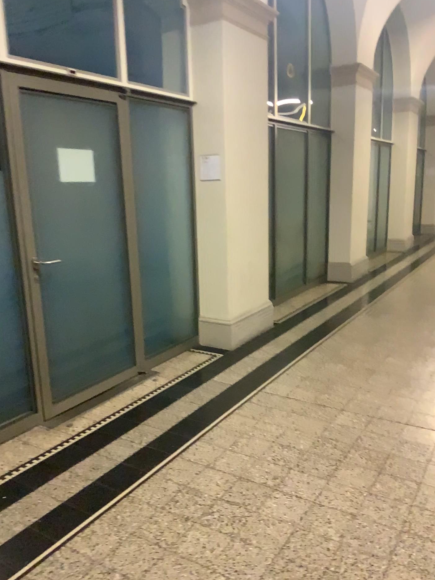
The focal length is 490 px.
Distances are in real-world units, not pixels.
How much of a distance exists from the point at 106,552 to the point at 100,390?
66.4 inches

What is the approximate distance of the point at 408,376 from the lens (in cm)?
377

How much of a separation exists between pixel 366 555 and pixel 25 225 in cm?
244

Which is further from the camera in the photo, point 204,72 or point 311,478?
point 204,72

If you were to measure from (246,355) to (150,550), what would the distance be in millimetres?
2404

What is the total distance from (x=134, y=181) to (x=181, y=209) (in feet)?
2.85

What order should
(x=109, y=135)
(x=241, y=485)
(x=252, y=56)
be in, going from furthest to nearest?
(x=252, y=56) > (x=109, y=135) > (x=241, y=485)

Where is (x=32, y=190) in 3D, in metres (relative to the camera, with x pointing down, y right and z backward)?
(-0.61, -1.13, -3.03)

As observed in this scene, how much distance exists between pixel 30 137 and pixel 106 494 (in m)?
2.09

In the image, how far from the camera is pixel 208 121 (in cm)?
419

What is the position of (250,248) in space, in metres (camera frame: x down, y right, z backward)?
(-0.40, 0.32, -4.81)

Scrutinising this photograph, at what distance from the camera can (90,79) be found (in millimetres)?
3237

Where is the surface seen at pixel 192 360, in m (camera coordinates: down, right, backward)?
(0.60, -0.21, -4.25)

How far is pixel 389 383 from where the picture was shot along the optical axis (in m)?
3.66

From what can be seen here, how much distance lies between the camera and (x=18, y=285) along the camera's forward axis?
9.89 feet

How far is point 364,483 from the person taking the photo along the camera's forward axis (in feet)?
8.09

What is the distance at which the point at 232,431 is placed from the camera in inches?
119

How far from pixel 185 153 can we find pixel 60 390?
2313 millimetres

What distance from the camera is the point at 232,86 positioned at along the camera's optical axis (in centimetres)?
433

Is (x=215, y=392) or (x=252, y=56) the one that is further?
(x=252, y=56)

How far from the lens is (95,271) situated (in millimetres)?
3552

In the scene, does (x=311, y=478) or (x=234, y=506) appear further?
(x=311, y=478)

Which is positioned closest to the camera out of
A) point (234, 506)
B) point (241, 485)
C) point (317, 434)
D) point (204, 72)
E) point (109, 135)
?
point (234, 506)
